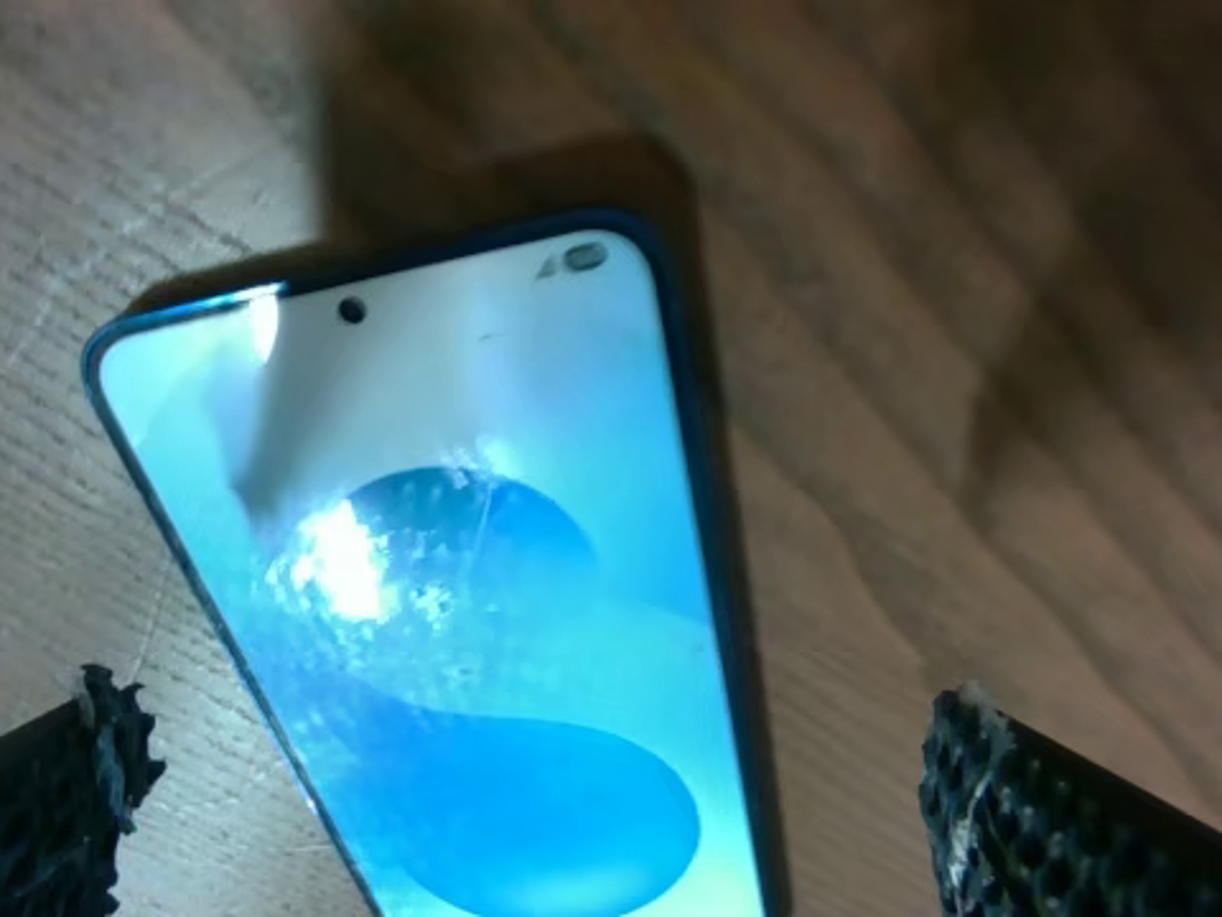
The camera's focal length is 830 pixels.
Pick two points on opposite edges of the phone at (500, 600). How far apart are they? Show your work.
Physical size: about 7.4 cm
Endpoints: (234, 660), (716, 553)
Size in pixels = sqrt((716 - 234)^2 + (660 - 553)^2) = 494 px
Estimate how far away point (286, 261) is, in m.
0.106
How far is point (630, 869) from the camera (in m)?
0.147
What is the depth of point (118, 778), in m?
0.095
